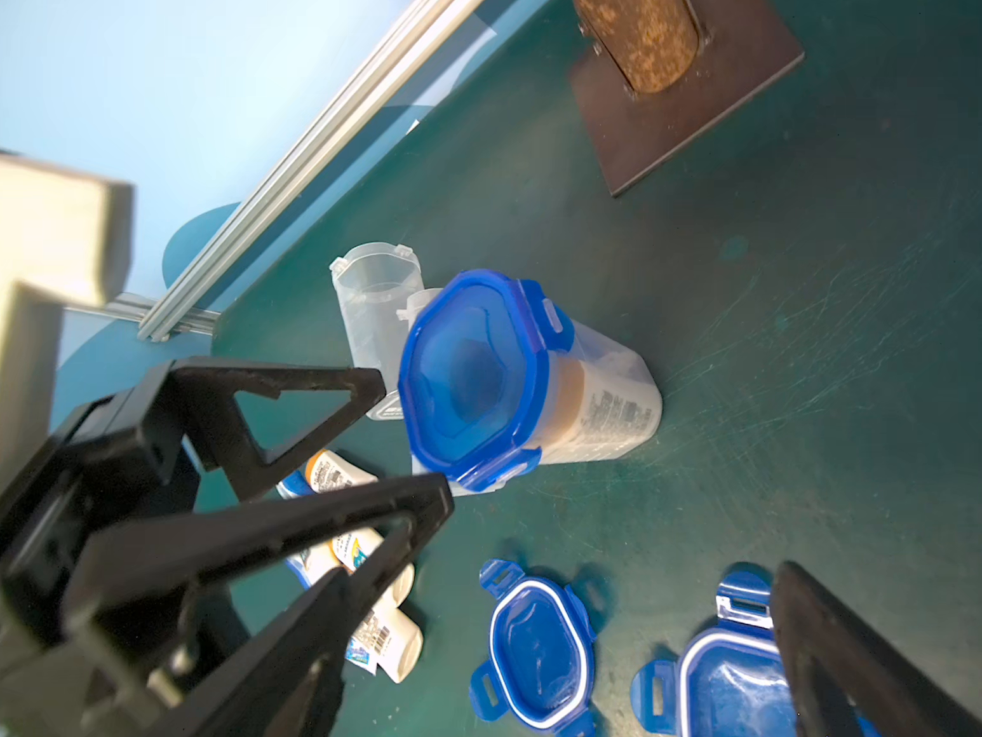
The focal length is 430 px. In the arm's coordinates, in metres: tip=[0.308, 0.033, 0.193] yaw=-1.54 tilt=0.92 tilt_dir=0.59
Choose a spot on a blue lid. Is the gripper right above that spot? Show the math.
Blue lid: pixel (470, 378)
Where the gripper would land: (743, 528)
Offset right in the image ≈ -0.075 m
Offset up in the image ≈ 0.063 m
Image right, in the arm's axes = (cos(yaw), sin(yaw)) = (cos(-1.54), sin(-1.54)) = (0.031, -1.000)
Image up, in the arm's axes = (-sin(yaw), cos(yaw)) = (1.000, 0.031)
Move = offset right * image right + offset up * image up = -0.075 * (0.031, -1.000) + 0.063 * (1.000, 0.031) = (0.061, 0.077) m
New position = tip + move = (0.308, 0.033) + (0.061, 0.077) = (0.369, 0.110) m
Length of the move = sqrt(0.061^2 + 0.077^2) = 0.098 m
Lined up (within 0.02 m)? 0.098 >= 0.02, so no
